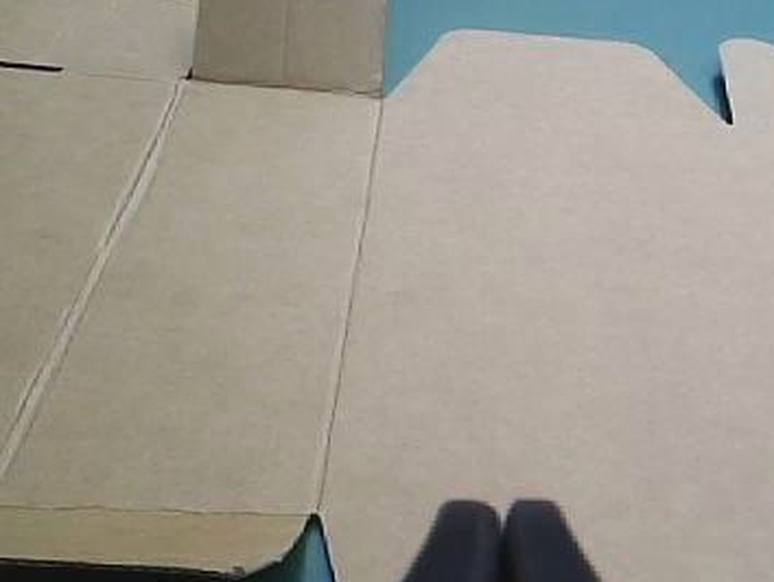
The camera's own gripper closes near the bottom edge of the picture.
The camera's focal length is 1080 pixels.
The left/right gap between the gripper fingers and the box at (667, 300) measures 7 centimeters right.
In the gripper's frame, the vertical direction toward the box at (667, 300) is down.
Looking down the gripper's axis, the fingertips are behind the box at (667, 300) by 29 centimeters.
